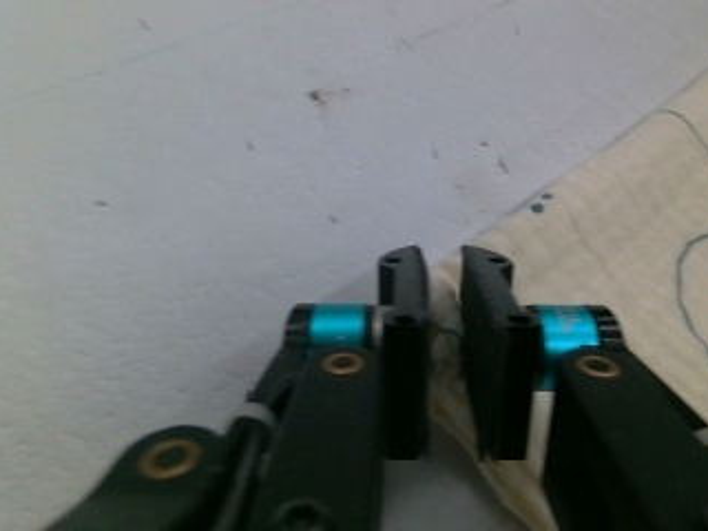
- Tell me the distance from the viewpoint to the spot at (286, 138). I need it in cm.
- Looks like 13.6cm.
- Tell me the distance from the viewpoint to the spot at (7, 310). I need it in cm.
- Looks like 10.3cm.
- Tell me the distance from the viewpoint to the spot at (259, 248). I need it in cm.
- Looks like 11.8cm.
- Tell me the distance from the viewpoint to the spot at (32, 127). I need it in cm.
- Looks like 12.7cm.
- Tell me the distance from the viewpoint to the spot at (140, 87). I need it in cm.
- Looks like 13.9cm.
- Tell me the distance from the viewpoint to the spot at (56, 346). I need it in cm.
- Looks like 10.0cm.
